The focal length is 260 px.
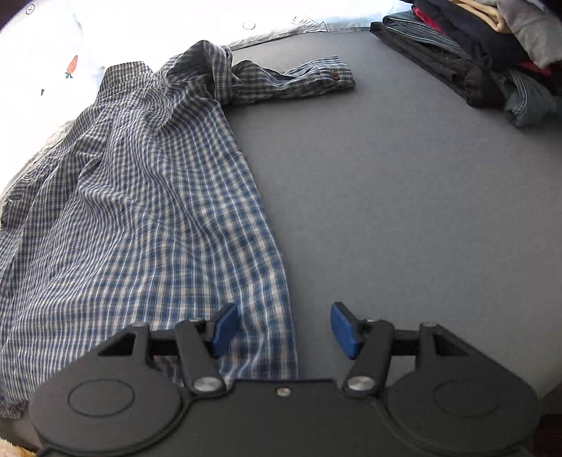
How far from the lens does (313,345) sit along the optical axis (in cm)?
16.2

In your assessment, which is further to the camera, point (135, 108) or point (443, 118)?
point (135, 108)

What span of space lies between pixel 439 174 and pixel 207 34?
0.58 meters

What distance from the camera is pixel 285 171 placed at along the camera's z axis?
24.3 centimetres

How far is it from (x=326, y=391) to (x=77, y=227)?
34.0 centimetres

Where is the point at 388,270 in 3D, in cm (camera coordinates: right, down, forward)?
(7.3, 2.0, 17.8)

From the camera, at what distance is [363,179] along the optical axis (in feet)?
0.73

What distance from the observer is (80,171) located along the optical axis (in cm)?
29.6

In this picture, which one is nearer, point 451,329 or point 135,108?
point 451,329

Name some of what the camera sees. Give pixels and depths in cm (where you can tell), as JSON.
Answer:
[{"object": "white printed sheet", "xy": [52, 53]}, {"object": "shirt", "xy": [140, 196], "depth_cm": 25.6}]

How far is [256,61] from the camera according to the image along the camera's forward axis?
0.41 meters

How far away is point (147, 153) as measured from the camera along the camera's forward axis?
0.896 ft

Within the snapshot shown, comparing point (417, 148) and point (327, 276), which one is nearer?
point (327, 276)

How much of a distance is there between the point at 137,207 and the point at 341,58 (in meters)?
0.40

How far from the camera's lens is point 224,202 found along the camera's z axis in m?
0.22

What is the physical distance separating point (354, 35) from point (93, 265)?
0.65 metres

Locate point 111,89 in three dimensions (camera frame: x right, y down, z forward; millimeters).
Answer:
(-401, -351, 421)

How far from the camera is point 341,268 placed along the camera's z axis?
186mm
